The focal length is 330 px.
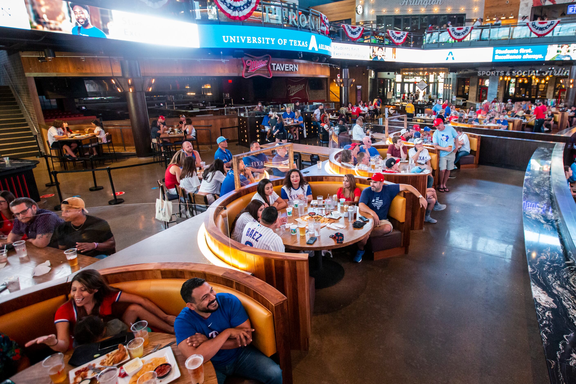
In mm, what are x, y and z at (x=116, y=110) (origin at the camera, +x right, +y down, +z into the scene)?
(-9422, -4492, 18047)

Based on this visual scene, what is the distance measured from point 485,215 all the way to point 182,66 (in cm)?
1223

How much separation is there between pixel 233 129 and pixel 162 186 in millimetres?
10110

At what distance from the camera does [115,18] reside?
804 cm

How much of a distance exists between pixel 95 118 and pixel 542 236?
1495cm

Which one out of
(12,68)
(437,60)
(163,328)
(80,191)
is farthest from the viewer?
(437,60)

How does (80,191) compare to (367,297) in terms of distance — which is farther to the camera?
(80,191)

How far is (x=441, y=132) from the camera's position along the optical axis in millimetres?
7891

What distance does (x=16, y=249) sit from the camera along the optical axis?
336cm

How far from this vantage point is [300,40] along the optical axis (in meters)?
12.2

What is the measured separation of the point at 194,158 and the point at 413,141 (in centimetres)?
514

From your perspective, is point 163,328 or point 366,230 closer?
point 163,328

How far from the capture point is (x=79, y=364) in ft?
6.90

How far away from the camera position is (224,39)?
10547 mm

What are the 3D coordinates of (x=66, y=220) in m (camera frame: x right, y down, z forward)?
(-2.38, 0.31, 3.54)

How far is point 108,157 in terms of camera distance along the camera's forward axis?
30.2 ft

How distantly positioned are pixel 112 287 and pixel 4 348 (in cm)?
75

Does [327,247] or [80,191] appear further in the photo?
[80,191]

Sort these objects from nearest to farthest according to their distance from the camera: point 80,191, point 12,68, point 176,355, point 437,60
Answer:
point 176,355 → point 80,191 → point 12,68 → point 437,60

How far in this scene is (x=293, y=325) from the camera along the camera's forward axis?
3.11m

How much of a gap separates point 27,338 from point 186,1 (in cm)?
1025

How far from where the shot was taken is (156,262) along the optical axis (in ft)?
9.93

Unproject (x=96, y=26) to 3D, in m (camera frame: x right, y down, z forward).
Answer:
(-4.51, -3.91, 7.74)
